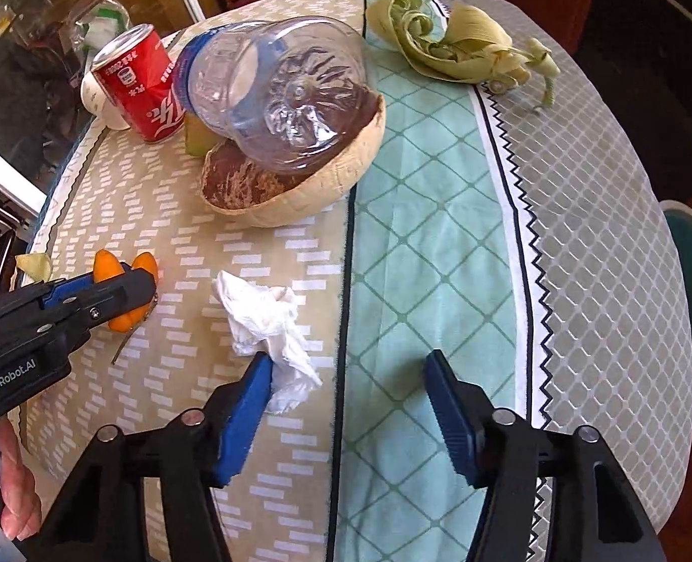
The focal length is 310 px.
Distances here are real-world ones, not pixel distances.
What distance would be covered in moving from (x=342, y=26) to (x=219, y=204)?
100 mm

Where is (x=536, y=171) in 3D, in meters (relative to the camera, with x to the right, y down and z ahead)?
(0.111, -0.064, 0.147)

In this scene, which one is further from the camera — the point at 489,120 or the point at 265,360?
the point at 489,120

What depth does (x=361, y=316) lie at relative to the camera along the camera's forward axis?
5.18 inches

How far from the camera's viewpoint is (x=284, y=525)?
104 millimetres

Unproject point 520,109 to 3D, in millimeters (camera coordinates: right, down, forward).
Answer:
(120, -119, 165)

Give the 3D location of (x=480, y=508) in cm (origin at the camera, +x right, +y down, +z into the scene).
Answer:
(5.7, 9.7, 9.6)

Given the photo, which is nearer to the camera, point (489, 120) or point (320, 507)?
point (320, 507)

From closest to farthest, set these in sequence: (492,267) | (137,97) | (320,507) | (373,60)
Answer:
(320,507), (492,267), (137,97), (373,60)

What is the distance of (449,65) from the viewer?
16.2 centimetres

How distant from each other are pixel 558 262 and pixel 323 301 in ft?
0.39

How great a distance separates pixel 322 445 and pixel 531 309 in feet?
0.36

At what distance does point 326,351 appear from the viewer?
0.13 metres

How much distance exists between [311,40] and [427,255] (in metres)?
0.10

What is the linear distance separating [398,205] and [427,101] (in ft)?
0.30

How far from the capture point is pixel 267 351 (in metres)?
0.12

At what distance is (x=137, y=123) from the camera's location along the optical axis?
177mm

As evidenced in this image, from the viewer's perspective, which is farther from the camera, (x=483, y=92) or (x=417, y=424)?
(x=483, y=92)

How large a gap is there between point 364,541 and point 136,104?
11.59 inches

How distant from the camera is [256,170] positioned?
0.555 ft

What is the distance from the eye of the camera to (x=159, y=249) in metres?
0.16

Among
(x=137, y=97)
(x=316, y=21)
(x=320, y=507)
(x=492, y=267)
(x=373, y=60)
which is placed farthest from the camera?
(x=373, y=60)

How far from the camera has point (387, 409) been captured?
0.12 m
